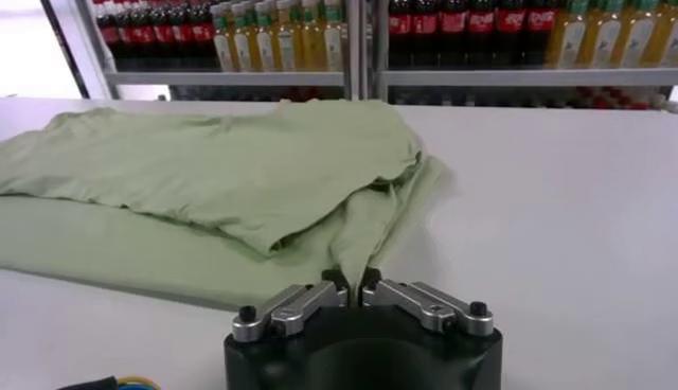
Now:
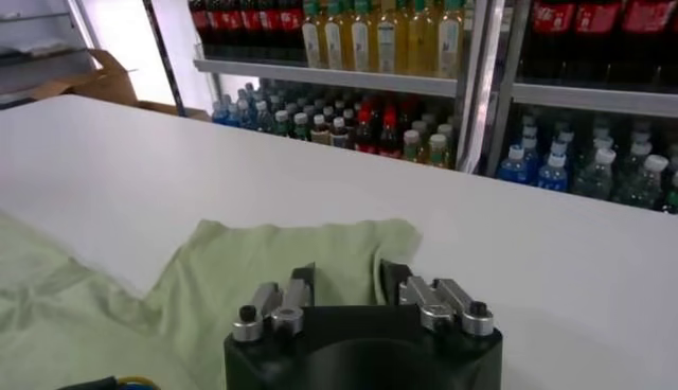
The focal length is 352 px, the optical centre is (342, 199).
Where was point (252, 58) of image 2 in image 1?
[167, 68]
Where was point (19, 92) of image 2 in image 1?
out of view
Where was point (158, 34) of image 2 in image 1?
[68, 52]
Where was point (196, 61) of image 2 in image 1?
[108, 76]
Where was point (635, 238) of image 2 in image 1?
[423, 107]
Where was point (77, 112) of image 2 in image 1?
[37, 103]
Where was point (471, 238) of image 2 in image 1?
[352, 117]
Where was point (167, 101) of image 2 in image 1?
hidden
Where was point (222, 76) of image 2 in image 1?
[124, 96]
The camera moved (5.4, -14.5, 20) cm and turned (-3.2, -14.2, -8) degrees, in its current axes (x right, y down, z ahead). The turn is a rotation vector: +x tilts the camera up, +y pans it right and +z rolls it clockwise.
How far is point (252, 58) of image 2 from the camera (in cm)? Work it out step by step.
In image 1: (167, 68)
Lens distortion: small
With the camera's turn undone = (167, 68) rotated by (3.2, 14.2, 8) degrees = (282, 40)
Parallax in x = 282 − 252 = 30 px
Pixels from centre = 282 − 342 = -60 px
Depth = (focal length × move right − pixels from centre × move ahead) ÷ parallax = (352 × 5.4 − (-60) × 20) ÷ 30 = (1900.8 − (-1200)) ÷ 30 = 3100.8 ÷ 30 = 103.4 cm
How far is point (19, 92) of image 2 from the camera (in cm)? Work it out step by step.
In image 1: out of view, so can't triangulate
Estimated depth ≈ 218.6 cm
